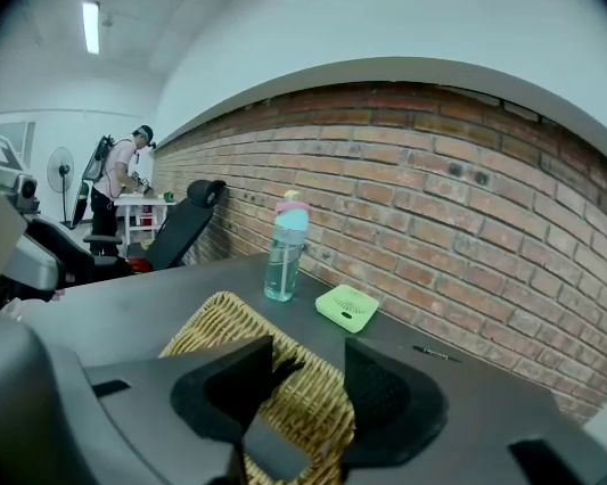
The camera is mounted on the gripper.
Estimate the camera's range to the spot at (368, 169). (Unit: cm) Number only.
46.9
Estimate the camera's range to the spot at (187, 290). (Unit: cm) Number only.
37.4
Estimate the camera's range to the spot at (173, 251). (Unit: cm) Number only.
71.5
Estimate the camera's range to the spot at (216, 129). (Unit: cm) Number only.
99.2
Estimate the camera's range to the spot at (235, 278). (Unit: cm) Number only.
48.6
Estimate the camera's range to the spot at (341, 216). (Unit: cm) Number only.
53.2
